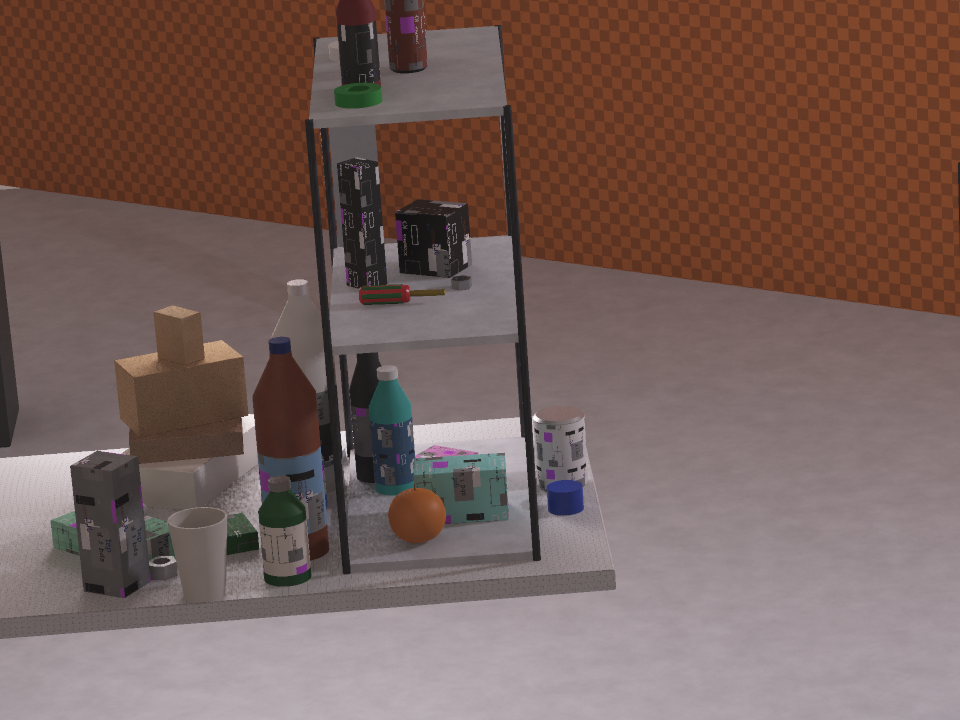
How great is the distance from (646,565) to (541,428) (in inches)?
61.12

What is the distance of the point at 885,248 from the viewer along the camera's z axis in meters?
7.92

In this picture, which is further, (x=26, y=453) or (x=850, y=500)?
(x=26, y=453)

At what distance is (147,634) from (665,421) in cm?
139.3

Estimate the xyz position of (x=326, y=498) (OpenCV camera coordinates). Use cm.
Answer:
(-22.1, 19.9, 508.8)

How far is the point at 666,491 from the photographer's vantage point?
22.788 feet

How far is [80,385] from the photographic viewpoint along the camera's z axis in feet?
25.64

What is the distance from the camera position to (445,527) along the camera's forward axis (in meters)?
4.96

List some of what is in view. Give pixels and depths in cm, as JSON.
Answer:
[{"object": "screwdriver", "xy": [392, 294], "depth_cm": 490.4}, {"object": "bottle", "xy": [291, 438], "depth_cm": 485.0}]

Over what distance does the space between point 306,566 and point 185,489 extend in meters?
0.36

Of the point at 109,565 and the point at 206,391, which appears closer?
the point at 109,565

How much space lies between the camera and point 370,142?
786.0 cm

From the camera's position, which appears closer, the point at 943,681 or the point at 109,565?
the point at 109,565

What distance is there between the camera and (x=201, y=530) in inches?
186.88

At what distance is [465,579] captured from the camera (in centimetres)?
480.7

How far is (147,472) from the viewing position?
5136mm

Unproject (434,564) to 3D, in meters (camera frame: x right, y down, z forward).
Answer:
(-0.062, 0.281, 4.857)

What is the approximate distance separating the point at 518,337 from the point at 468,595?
14.17 inches
